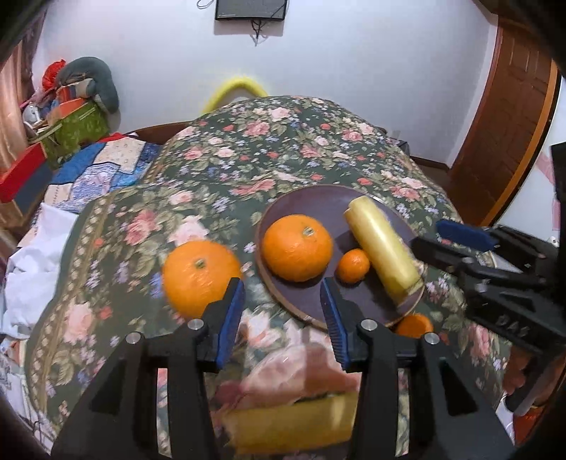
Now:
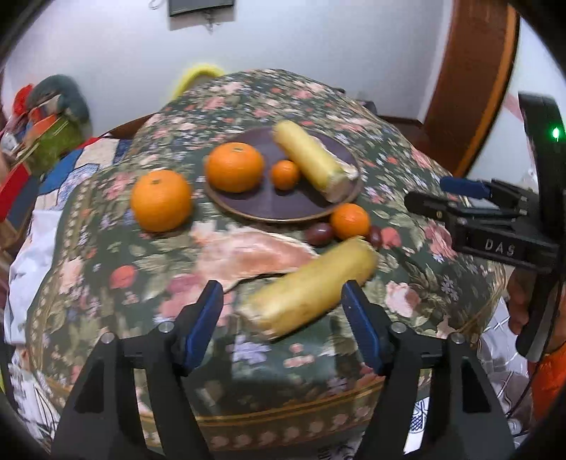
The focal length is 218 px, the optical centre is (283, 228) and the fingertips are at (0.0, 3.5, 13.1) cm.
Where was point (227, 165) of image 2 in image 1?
[292, 250]
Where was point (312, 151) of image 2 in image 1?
[390, 245]
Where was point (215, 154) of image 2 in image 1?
[274, 225]
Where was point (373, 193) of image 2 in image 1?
[432, 289]
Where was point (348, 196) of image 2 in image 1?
[415, 302]
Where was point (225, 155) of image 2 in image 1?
[291, 235]
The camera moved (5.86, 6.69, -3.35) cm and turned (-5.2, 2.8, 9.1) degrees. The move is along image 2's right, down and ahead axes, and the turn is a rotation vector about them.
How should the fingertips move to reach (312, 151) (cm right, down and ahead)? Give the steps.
Match in image 1: (390, 245)
Lens distortion: too large to triangulate
Depth ≈ 21.6 cm
Right of the camera ≈ 3.1 cm
Down from the camera ≈ -8.0 cm
From the fingertips = (right, down, depth) − fingertips = (3.1, -8.0, 21.6) − (0.0, 3.5, 13.1) = (3.1, -11.5, 8.5) cm
If I closed now, would that point be between the fingertips? no
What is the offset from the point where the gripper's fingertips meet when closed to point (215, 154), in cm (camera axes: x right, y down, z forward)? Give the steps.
Match in image 1: (274, 225)
Lens distortion: too large to triangulate
Depth ≈ 21.6 cm
Right of the camera ≈ -7.3 cm
Down from the camera ≈ -7.9 cm
From the fingertips = (right, down, depth) − fingertips = (-7.3, -7.9, 21.6) − (0.0, 3.5, 13.1) = (-7.3, -11.4, 8.5) cm
If I closed now, would that point be between the fingertips? no
